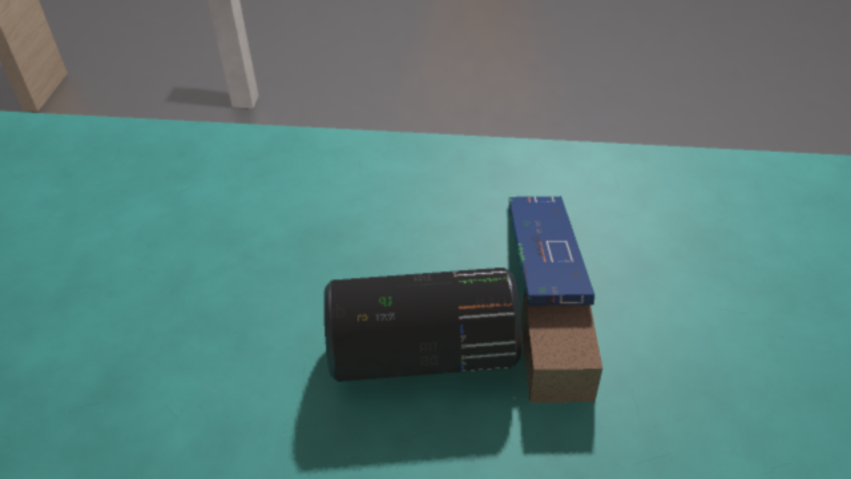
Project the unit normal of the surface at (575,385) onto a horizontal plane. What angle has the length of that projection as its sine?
90 deg
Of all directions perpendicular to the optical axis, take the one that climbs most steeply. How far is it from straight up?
45 deg
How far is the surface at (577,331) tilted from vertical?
90 deg
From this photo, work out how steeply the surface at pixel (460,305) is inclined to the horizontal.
22 deg
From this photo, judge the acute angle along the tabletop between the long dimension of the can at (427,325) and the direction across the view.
5 deg
